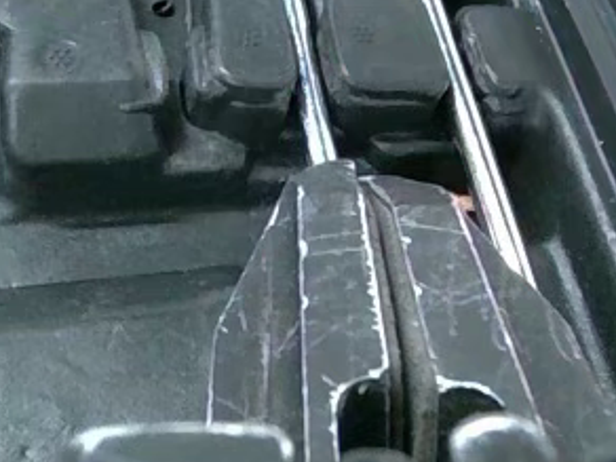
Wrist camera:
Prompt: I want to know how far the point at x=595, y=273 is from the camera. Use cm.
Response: 12.3 cm

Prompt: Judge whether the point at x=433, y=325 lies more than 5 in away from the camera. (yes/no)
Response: no

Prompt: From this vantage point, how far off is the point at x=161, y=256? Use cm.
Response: 12.6 cm

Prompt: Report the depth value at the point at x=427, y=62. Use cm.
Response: 13.2 cm

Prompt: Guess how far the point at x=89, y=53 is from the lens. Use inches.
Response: 4.7 in

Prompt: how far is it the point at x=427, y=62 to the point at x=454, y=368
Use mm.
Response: 78 mm

